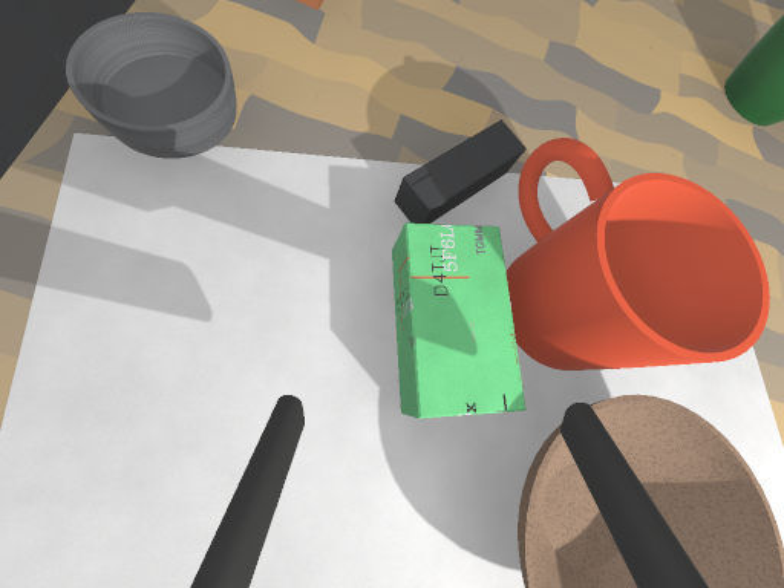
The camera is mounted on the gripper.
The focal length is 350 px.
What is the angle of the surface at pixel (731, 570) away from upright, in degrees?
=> 32
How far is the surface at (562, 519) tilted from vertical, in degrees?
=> 90
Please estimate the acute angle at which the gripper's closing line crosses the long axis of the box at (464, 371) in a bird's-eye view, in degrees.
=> 85
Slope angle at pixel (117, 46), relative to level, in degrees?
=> 85
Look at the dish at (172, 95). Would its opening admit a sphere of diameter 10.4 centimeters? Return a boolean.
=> False
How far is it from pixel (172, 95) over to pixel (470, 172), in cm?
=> 16.5
